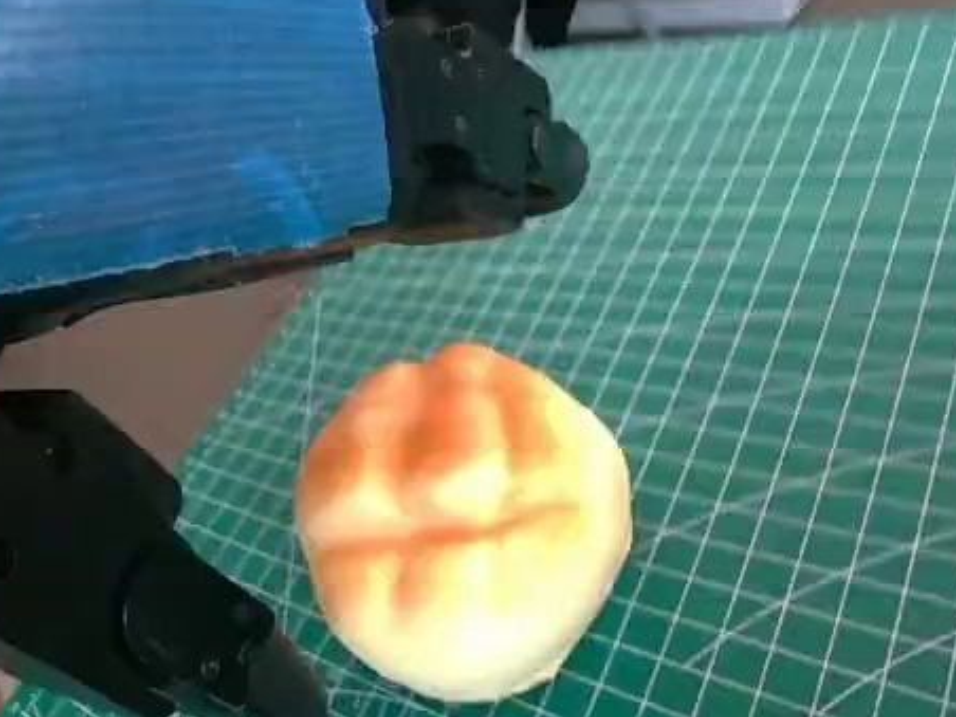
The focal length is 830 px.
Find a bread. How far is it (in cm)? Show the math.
Pixel: (464, 495)
Edge pixels: (361, 661), (555, 386)
Span in the image = sqrt((555 - 361)^2 + (661 - 386)^2) = 337 px
Actual span: about 7.3 cm
Distance = focal length * actual span / span in the image = 830 * 7.3 / 337 = 18.0 cm
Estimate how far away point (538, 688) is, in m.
0.182
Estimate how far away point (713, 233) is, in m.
0.248
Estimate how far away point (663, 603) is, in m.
0.182
